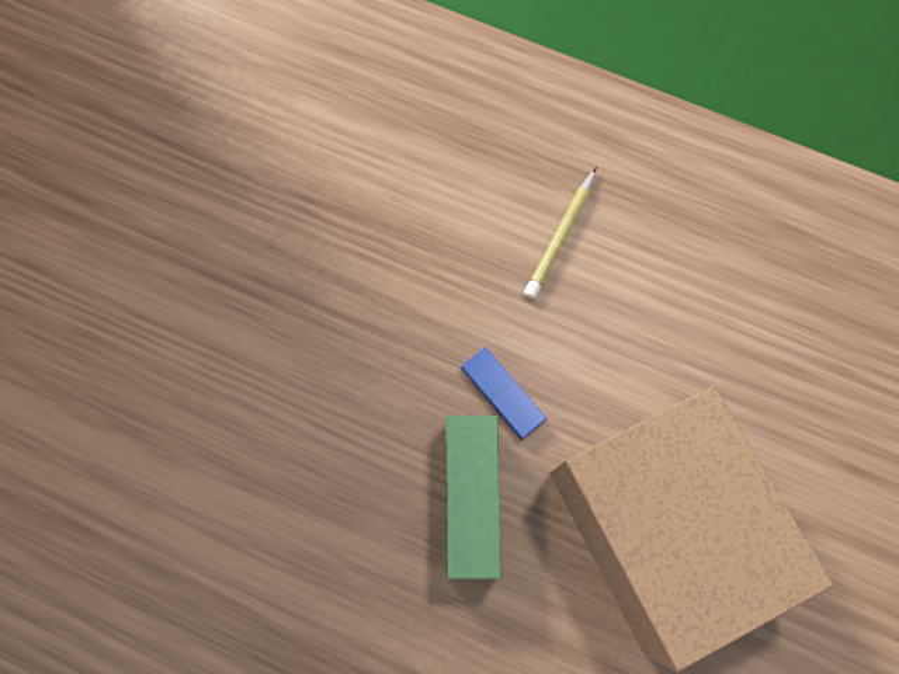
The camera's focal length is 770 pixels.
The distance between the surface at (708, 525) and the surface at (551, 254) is 205 mm.
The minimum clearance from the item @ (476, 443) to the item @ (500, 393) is 7 mm.
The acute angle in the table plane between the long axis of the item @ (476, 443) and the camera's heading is 0 degrees.
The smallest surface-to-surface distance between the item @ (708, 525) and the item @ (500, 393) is 27 mm.
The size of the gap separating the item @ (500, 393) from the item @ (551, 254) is 46 mm.
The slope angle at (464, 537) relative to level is 0 degrees.
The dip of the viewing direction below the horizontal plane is 75 degrees.
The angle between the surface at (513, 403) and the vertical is 90 degrees.
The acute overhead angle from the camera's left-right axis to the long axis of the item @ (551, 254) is 62 degrees.
